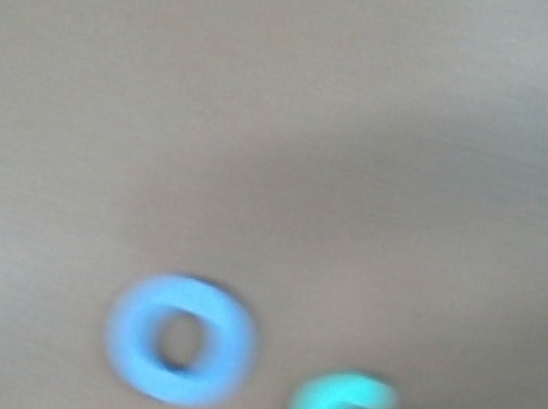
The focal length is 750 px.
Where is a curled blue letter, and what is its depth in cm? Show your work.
Pixel: (158, 300)
Endpoints: (110, 316), (251, 363)
Size in pixels = sqrt((251 - 110)^2 + (363 - 316)^2) = 149 px
True size ≈ 3.9 cm
Distance = focal length * true size / size in pixels = 750 * 3.9 / 149 = 19.6 cm
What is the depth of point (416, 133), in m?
0.195
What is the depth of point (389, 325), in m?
0.200
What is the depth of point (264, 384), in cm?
20.1
